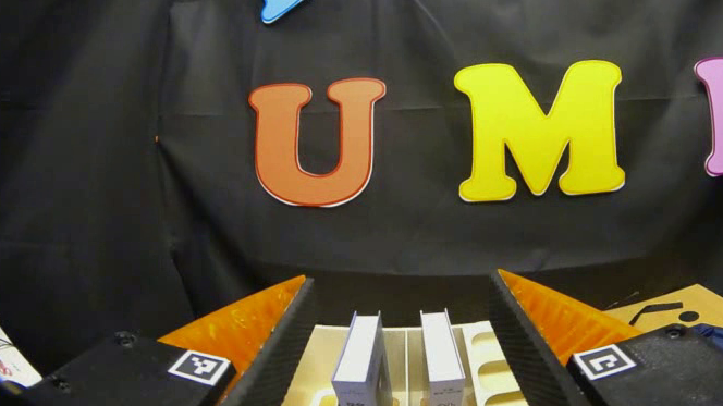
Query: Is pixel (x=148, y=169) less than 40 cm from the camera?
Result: No
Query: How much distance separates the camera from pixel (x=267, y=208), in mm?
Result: Approx. 695 mm
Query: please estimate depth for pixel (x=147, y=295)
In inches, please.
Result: Approx. 26.7 in
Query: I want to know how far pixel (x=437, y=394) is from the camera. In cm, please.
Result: Approx. 27.3 cm
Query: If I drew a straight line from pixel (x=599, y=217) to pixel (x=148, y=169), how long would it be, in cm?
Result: Approx. 93.3 cm
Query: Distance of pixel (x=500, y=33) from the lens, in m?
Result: Approx. 0.498 m
